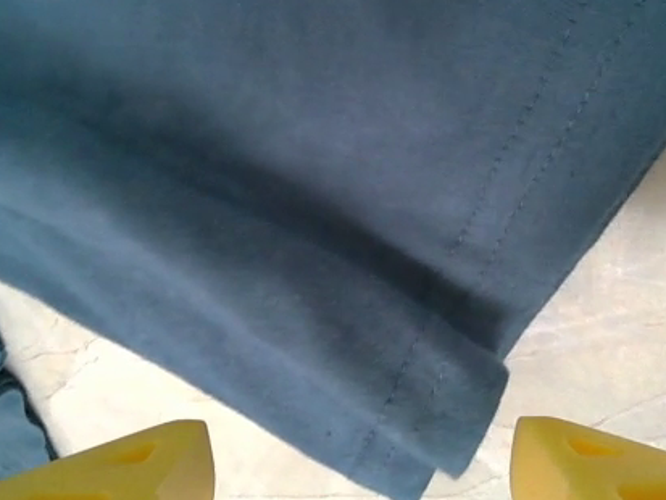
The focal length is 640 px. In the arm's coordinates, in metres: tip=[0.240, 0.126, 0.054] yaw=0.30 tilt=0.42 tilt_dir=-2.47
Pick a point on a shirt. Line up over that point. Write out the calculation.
Shirt: pixel (326, 113)
Going straight down, the gripper lands at: (422, 313)
Gap right in the image: about -0.024 m
Gap up in the image: about 0.030 m
Image right, in the arm's axes = (cos(yaw), sin(yaw)) = (cos(0.30), sin(0.30)) = (0.955, 0.296)
Image up, in the arm's axes = (-sin(yaw), cos(yaw)) = (-0.296, 0.955)
Move = gap right * image right + gap up * image up = -0.024 * (0.955, 0.296) + 0.030 * (-0.296, 0.955) = (-0.032, 0.022) m
Target = tip + move = (0.240, 0.126) + (-0.032, 0.022) = (0.208, 0.148) m
Length of the move = sqrt((-0.032)^2 + 0.022^2) = 0.039 m
Lined up to begin with (within 0.02 m)? 0.039 >= 0.02, so no
